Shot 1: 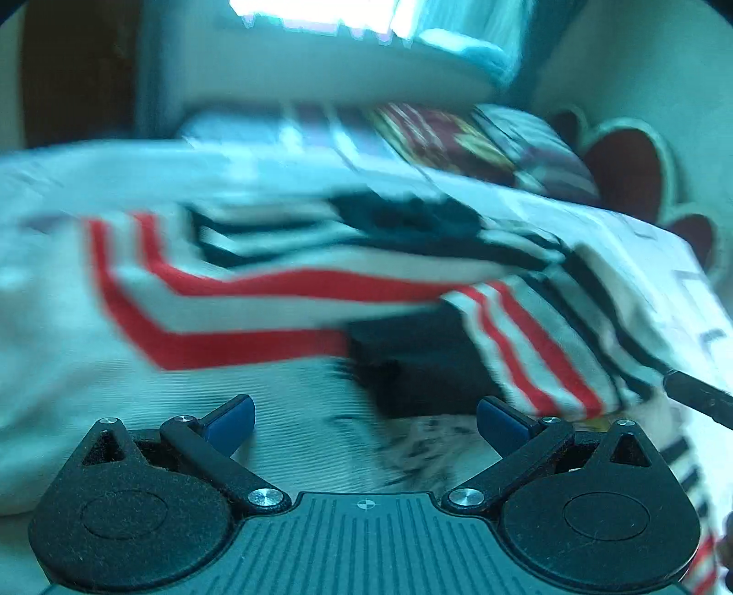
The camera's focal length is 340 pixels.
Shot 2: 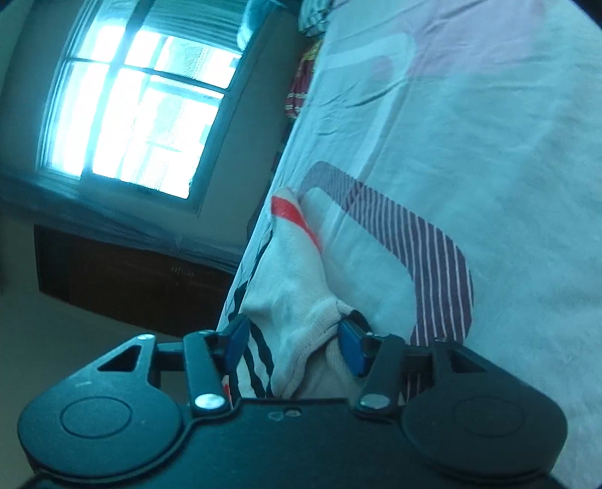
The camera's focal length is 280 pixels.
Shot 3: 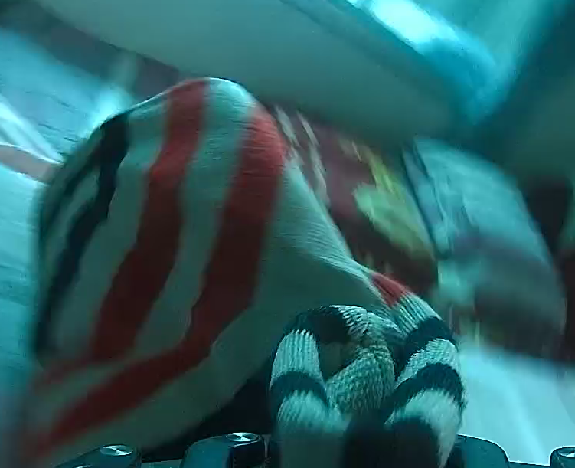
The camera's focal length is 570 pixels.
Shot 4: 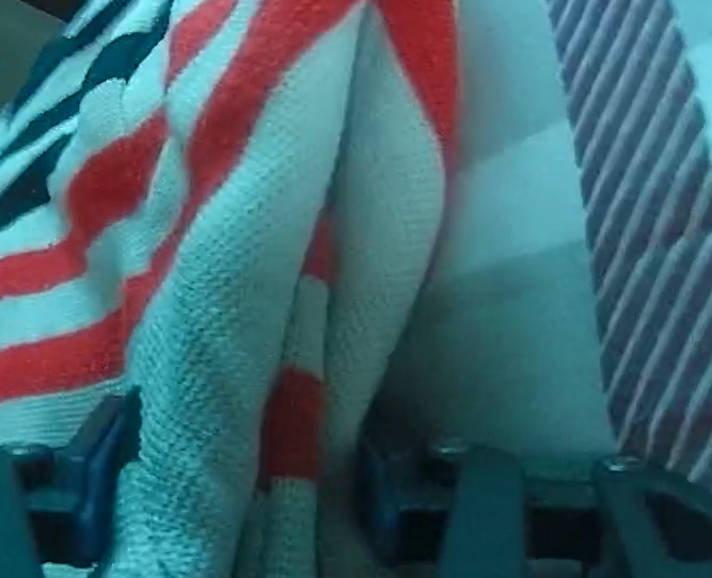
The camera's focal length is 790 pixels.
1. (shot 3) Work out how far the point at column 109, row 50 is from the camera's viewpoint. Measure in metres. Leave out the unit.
1.585
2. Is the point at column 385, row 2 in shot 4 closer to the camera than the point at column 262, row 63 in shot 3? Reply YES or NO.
YES
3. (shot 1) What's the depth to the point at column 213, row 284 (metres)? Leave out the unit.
0.166
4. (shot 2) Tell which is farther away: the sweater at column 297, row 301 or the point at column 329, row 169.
point at column 329, row 169
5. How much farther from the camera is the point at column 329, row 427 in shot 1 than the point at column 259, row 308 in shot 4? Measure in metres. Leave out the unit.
0.039
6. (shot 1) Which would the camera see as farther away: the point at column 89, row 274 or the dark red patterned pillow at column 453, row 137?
dark red patterned pillow at column 453, row 137
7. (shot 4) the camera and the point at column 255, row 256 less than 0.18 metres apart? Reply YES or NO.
YES
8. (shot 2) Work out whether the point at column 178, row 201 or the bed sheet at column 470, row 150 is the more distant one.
point at column 178, row 201
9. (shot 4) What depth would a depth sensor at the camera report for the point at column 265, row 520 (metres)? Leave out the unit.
0.111
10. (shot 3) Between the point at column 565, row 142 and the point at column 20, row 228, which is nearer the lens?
point at column 20, row 228
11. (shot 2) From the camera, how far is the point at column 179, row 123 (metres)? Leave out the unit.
1.693
